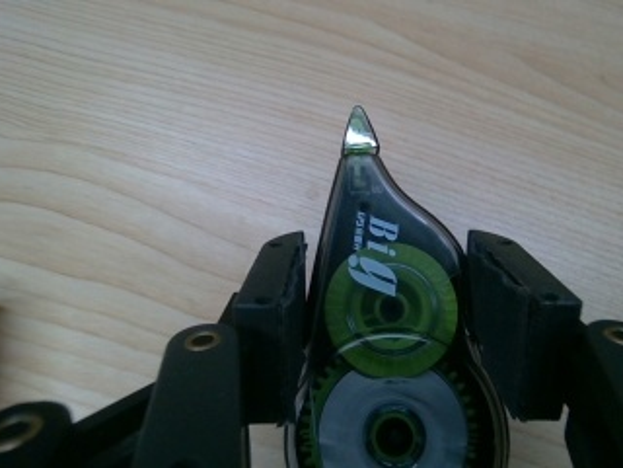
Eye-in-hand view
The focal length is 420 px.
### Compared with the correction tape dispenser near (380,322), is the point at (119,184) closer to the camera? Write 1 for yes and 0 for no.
0

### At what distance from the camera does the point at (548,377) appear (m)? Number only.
0.067

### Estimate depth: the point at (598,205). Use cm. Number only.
13.4

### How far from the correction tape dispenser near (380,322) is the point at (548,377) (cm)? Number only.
3.1

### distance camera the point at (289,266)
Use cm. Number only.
8.5

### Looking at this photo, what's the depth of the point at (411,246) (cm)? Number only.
8.8

